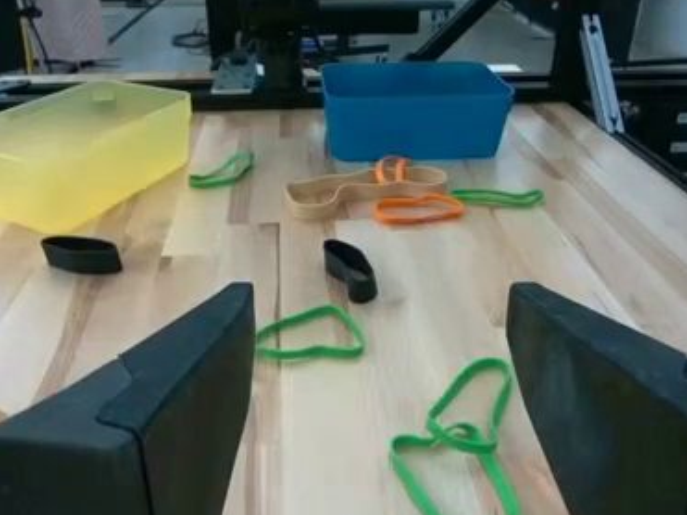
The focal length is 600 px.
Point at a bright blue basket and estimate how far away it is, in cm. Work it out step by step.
Location: (412, 110)
Endpoints: (326, 112), (508, 112)
Size in pixels = 508 − 326 = 182 px
Physical size ≈ 17.8 cm
Depth = focal length × physical size ÷ size in pixels = 600 × 17.8 ÷ 182 = 58.7 cm
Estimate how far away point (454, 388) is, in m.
0.325
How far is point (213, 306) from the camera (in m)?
0.094
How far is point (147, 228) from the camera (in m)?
0.479
